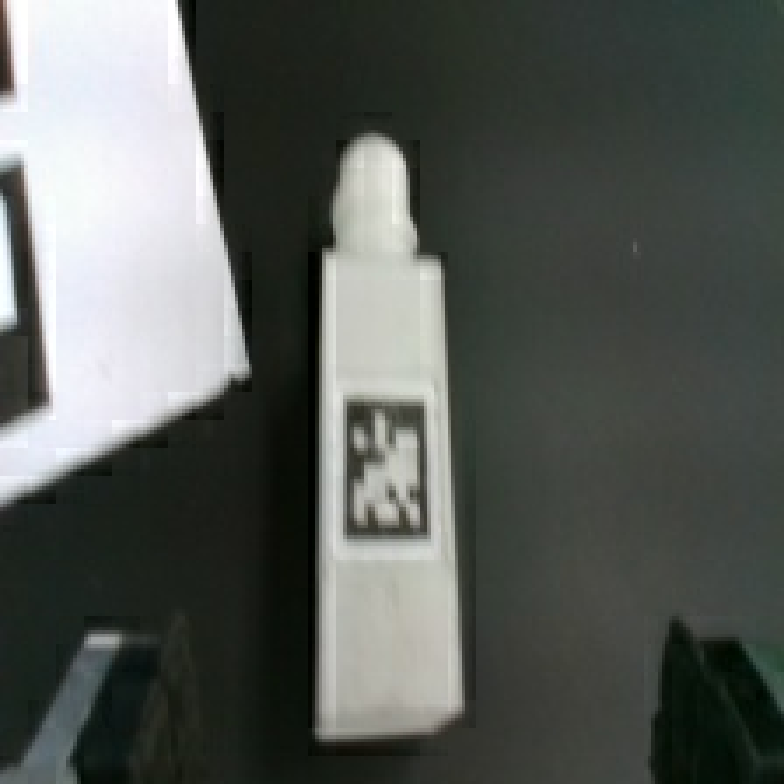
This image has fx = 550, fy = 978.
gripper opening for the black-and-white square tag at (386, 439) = 1.8 cm
